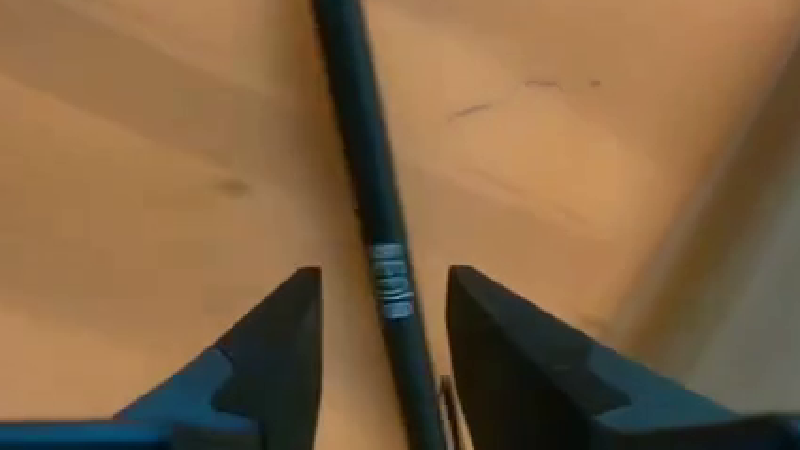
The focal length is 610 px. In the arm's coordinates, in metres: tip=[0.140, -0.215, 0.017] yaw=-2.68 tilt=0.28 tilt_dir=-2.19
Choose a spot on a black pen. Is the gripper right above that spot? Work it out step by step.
Black pen: pixel (360, 113)
Where the gripper would land: (351, 244)
Gap right in the image: about 0.000 m
Gap up in the image: about 0.029 m
Image right, in the arm's axes = (cos(yaw), sin(yaw)) = (cos(-2.68), sin(-2.68)) = (-0.895, -0.445)
Image up, in the arm's axes = (-sin(yaw), cos(yaw)) = (0.445, -0.895)
Move = gap right * image right + gap up * image up = 0.000 * (-0.895, -0.445) + 0.029 * (0.445, -0.895) = (0.013, -0.026) m
Target = tip + move = (0.140, -0.215) + (0.013, -0.026) = (0.153, -0.241) m
Distance to move = sqrt(0.013^2 + (-0.026)^2) = 0.029 m
Lined up (within 0.02 m)? 0.029 >= 0.02, so no
